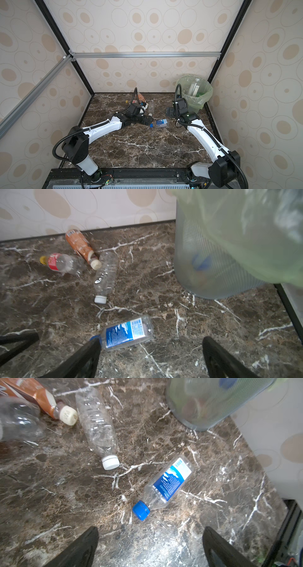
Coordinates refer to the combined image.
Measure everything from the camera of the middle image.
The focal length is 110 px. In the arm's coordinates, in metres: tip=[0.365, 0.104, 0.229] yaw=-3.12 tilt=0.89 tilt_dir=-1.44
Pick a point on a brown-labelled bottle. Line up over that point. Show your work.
Brown-labelled bottle: pixel (80, 246)
Going straight down, the gripper lands at: (160, 335)
Error right in the image ≈ -0.260 m
Error up in the image ≈ 0.262 m
Image right, in the arm's axes = (cos(yaw), sin(yaw)) = (cos(-3.12), sin(-3.12)) = (-1.000, -0.022)
Image up, in the arm's axes = (-sin(yaw), cos(yaw)) = (0.022, -1.000)
Move = error right × image right + error up × image up = -0.260 × (-1.000, -0.022) + 0.262 × (0.022, -1.000) = (0.266, -0.256) m
New position = tip + move = (0.365, 0.104) + (0.266, -0.256) = (0.631, -0.152) m
Length of the move = √(0.266² + (-0.256)²) = 0.369 m
Lined up before moving (within 0.02 m)? 0.369 ≥ 0.02, so no
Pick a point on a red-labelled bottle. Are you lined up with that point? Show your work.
Red-labelled bottle: pixel (60, 263)
Going straight down, the gripper lands at: (160, 335)
Error right in the image ≈ -0.314 m
Error up in the image ≈ 0.202 m
Image right, in the arm's axes = (cos(yaw), sin(yaw)) = (cos(-3.12), sin(-3.12)) = (-1.000, -0.022)
Image up, in the arm's axes = (-sin(yaw), cos(yaw)) = (0.022, -1.000)
Move = error right × image right + error up × image up = -0.314 × (-1.000, -0.022) + 0.202 × (0.022, -1.000) = (0.318, -0.195) m
New position = tip + move = (0.365, 0.104) + (0.318, -0.195) = (0.683, -0.091) m
Length of the move = √(0.318² + (-0.195)²) = 0.373 m
Lined up (within 0.02 m)? 0.373 ≥ 0.02, so no
